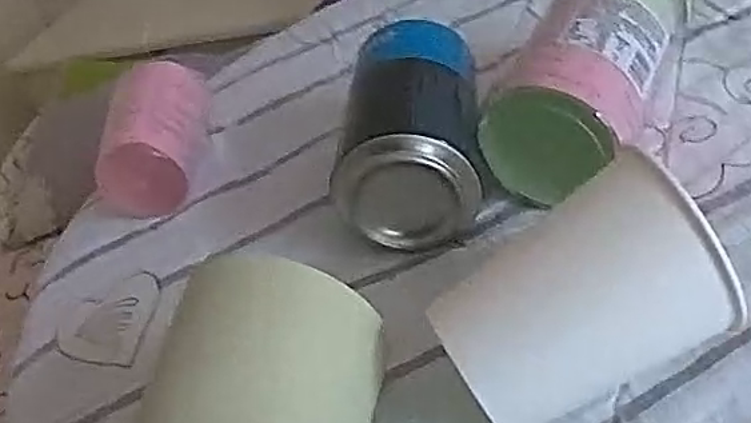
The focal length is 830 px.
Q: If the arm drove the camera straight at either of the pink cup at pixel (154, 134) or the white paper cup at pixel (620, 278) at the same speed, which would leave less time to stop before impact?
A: The white paper cup
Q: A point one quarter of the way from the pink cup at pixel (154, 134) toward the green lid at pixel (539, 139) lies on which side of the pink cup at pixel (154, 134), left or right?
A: Right
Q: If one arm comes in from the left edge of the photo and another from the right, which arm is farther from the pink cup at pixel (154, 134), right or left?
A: Right
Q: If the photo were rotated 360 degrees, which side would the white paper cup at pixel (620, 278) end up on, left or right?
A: Right
